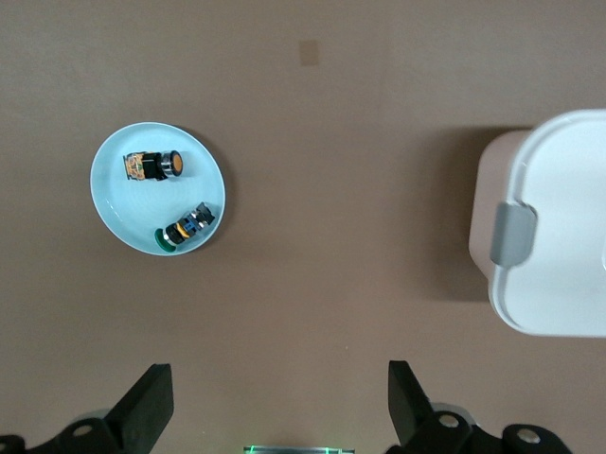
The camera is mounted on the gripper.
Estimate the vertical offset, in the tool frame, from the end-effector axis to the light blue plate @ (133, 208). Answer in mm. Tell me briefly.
Shift 63 mm up.

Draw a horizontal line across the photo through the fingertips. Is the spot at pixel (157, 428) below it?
Yes.

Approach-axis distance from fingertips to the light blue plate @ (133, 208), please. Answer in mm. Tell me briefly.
Something like 366 mm.

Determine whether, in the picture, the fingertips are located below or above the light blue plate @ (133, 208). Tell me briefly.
The fingertips appear below the light blue plate @ (133, 208) in the picture.

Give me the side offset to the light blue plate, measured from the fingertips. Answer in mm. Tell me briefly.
That's 237 mm to the left.

